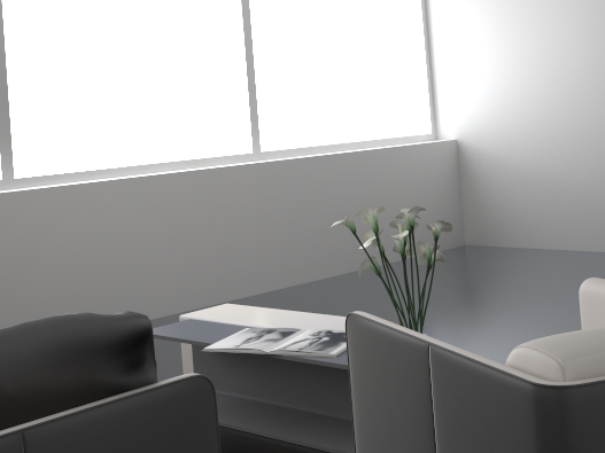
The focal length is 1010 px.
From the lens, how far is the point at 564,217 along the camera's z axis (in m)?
7.82

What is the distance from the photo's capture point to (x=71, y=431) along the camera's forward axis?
189cm

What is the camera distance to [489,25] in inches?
315

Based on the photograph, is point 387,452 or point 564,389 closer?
point 564,389

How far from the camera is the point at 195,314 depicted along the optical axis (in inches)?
181

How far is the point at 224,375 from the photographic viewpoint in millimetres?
4392

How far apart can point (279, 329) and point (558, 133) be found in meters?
4.33

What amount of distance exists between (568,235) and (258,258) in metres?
2.49

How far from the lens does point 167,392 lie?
2057 mm

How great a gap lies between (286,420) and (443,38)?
507 cm

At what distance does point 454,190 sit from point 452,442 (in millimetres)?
6273

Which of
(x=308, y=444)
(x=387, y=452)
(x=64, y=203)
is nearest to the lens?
(x=387, y=452)

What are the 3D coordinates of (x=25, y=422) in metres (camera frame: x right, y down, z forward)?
(-0.54, 0.38, 2.00)

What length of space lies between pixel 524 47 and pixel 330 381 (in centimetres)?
461

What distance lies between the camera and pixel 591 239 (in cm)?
768

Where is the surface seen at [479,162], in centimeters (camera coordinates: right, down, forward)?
(142, -53, 827)

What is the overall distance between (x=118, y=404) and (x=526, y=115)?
641 cm

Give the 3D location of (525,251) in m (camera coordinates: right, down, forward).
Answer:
(1.69, 0.18, 7.91)

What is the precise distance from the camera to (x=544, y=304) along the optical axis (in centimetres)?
590

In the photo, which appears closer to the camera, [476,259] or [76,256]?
[76,256]

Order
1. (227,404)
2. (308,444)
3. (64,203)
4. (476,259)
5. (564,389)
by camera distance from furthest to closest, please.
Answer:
(476,259) > (64,203) > (227,404) > (308,444) > (564,389)

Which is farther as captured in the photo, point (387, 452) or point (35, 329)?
point (387, 452)

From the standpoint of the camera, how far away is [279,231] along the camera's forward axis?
6.97 meters
